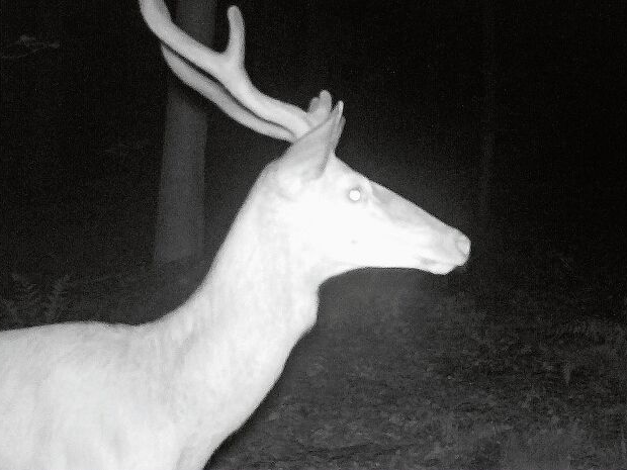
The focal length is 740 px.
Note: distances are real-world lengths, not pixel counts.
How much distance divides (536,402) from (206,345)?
4.88 meters

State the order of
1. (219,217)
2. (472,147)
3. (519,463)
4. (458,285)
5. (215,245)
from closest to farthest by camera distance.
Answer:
(519,463), (458,285), (215,245), (219,217), (472,147)

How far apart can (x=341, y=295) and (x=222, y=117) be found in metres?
13.8

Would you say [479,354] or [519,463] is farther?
[479,354]

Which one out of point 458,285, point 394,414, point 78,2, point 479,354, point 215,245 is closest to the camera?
point 394,414

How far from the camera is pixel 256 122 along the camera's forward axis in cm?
284

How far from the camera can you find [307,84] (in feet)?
49.1

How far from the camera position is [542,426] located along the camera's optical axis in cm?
627

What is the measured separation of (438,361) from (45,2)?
64.8 ft

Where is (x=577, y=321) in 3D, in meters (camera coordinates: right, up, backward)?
(3.22, -1.06, -9.15)

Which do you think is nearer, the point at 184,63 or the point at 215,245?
the point at 184,63

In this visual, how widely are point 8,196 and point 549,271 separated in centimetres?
1620

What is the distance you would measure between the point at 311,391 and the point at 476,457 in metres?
1.82

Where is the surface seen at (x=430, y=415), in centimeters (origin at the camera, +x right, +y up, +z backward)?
(101, -157, -649)

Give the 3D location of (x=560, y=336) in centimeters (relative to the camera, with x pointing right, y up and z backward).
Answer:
(284, -116, -865)

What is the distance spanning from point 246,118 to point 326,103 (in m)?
0.31

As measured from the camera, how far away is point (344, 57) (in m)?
19.4

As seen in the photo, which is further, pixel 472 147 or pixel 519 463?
pixel 472 147

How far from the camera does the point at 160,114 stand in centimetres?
2597

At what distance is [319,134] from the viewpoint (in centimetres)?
239

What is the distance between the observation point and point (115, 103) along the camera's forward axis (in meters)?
26.8

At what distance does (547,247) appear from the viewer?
46.2 ft

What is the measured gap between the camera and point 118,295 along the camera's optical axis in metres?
9.80
